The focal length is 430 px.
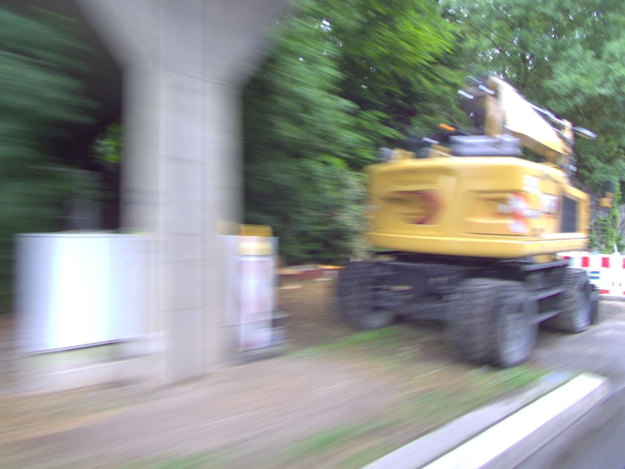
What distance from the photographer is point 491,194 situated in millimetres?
5420

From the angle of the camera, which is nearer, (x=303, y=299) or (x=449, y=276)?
(x=449, y=276)

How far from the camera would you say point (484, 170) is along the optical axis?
541 centimetres

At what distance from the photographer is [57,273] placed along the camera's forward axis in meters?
4.14

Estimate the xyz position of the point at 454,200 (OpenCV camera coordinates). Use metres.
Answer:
(1.81, -0.42, 5.53)

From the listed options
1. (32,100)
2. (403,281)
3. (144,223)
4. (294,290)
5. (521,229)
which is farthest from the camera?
(294,290)

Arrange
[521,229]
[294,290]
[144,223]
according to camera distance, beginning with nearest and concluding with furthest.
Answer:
[144,223]
[521,229]
[294,290]

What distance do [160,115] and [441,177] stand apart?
11.5 feet

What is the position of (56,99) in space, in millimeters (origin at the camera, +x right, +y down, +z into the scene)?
(-2307, -1170, 3877)

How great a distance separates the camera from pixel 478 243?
5.44 m

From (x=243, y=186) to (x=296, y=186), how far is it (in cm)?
163

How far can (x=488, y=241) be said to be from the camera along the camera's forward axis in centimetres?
541

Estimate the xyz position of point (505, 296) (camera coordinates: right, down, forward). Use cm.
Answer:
(223, 68, 503)

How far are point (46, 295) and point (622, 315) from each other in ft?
31.2

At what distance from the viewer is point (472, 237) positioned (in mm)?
5461

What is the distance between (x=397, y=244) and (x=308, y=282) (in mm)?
3280

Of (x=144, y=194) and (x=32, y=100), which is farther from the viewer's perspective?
(x=144, y=194)

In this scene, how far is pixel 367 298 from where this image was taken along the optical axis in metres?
6.71

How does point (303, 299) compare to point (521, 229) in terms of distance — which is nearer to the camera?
point (521, 229)

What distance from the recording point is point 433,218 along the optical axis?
5.71m

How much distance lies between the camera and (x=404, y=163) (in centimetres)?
598

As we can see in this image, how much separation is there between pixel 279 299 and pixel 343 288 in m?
1.65

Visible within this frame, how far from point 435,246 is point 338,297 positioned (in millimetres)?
1727
